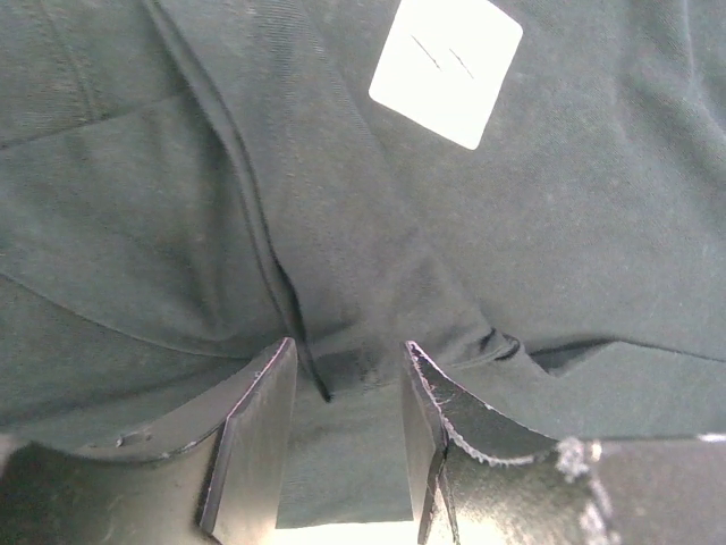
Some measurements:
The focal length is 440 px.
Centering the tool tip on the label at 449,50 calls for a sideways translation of 3.8 centimetres right.
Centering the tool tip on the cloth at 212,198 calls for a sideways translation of 4.3 centimetres left.
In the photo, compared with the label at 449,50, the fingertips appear lower.
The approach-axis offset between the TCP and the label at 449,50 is 8.7 centimetres.
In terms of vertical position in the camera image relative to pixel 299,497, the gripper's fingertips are further up.
